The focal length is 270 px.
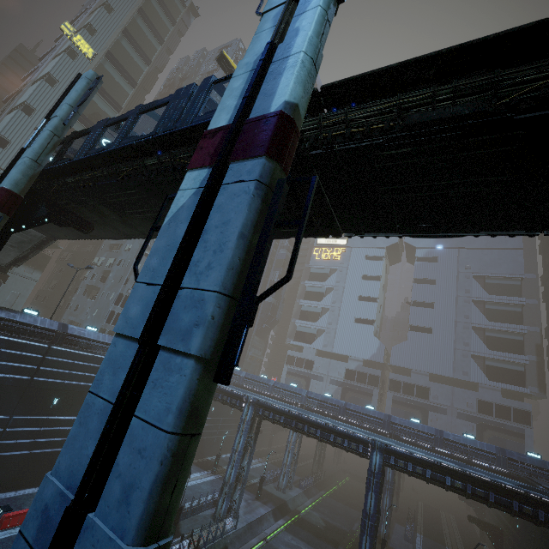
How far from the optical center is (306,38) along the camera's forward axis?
586cm

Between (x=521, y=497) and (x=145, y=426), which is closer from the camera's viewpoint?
(x=145, y=426)

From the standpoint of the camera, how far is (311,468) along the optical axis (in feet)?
180

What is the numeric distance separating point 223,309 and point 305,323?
73.5m

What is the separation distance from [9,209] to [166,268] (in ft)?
42.6

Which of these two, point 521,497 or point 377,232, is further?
point 521,497

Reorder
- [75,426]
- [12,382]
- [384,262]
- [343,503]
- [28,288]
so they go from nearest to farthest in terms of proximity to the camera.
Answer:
[75,426] < [12,382] < [28,288] < [343,503] < [384,262]

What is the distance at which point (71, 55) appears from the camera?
41969 millimetres

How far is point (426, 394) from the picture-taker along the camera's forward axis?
57.3 m

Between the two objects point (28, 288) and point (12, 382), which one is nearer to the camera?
point (12, 382)

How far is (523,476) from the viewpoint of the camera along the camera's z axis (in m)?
29.7

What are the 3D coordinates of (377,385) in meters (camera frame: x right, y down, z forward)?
(23.29, 25.03, 61.84)

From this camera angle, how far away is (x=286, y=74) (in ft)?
18.3

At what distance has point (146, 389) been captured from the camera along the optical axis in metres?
3.77

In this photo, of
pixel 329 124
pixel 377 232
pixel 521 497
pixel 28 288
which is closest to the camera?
pixel 329 124

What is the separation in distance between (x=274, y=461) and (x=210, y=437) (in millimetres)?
16294

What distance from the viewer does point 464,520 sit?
164ft

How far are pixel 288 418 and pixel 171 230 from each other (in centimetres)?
2904

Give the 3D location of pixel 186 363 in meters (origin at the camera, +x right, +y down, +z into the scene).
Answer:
(-1.17, 1.18, 3.65)

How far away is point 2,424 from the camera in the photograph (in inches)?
890

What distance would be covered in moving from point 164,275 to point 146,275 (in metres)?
0.46

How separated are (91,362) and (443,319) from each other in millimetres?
65699

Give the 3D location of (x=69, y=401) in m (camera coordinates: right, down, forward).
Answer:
(-20.15, 12.49, 26.92)
